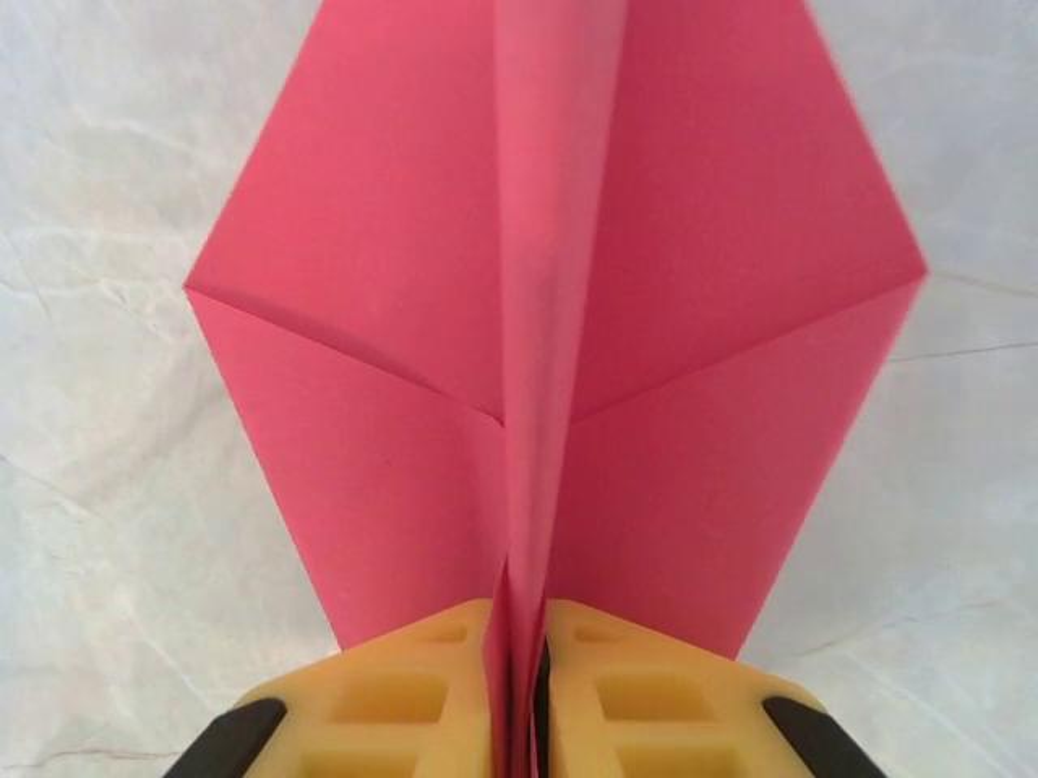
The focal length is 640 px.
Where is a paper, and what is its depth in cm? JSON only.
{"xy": [557, 276], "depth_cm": 9.2}
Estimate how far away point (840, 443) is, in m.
0.091
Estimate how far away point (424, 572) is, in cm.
9.9
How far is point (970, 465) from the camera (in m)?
0.098
